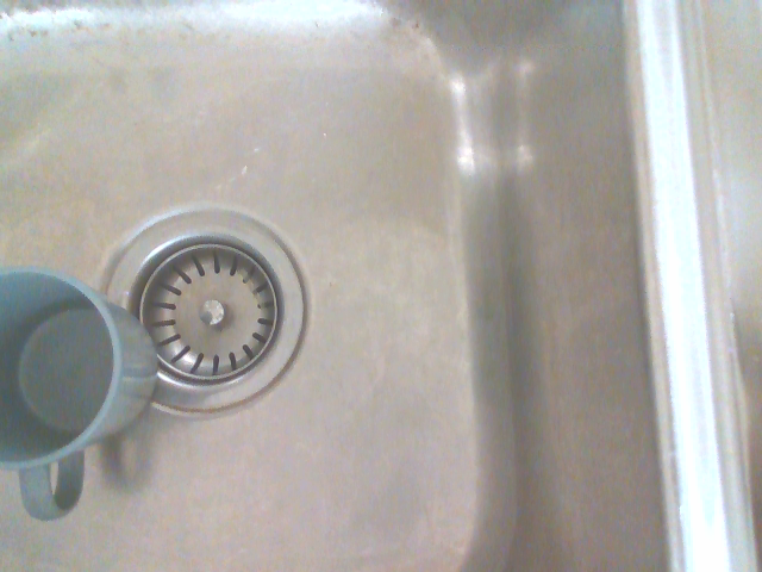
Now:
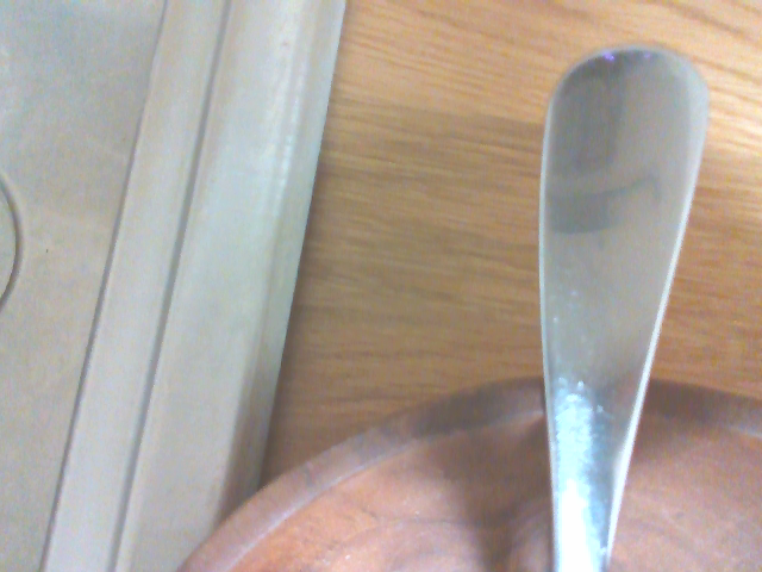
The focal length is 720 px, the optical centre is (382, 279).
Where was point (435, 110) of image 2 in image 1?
out of view
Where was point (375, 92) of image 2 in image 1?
out of view
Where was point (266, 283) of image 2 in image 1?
out of view
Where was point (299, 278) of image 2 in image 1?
out of view
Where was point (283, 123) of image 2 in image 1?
out of view
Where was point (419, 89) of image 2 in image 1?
out of view
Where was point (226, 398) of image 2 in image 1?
out of view
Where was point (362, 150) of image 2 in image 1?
out of view
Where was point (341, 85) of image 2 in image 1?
out of view
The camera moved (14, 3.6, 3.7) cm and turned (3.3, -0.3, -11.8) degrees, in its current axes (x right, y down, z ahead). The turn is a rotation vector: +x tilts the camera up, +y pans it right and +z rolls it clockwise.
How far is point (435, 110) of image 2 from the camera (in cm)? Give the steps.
Match in image 1: out of view, so can't triangulate
Estimated depth ≈ 17.3 cm
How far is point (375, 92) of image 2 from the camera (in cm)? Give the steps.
Match in image 1: out of view, so can't triangulate
Estimated depth ≈ 17.3 cm
